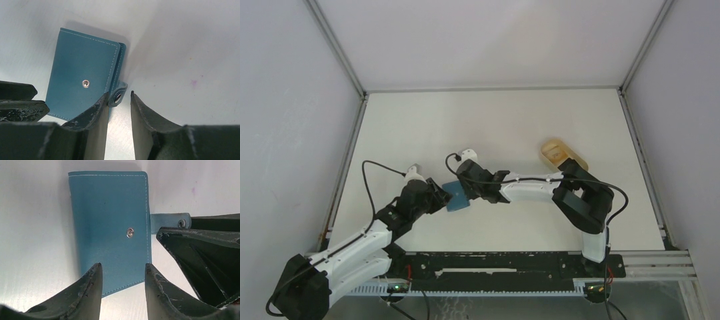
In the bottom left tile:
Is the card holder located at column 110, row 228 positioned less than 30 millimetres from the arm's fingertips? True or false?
False.

